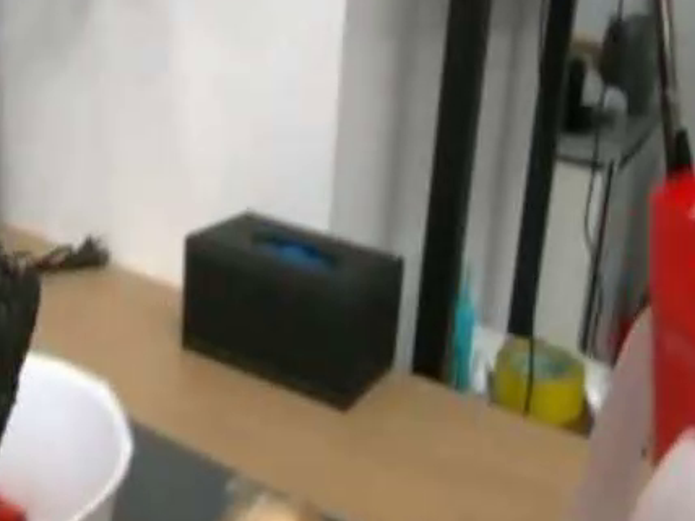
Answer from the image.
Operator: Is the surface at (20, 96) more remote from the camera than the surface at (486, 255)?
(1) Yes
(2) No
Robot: 2
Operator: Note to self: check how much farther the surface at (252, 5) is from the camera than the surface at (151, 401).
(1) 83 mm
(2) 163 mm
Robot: 2
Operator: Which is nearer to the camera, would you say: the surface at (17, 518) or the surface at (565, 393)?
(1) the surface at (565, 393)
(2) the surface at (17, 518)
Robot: 2
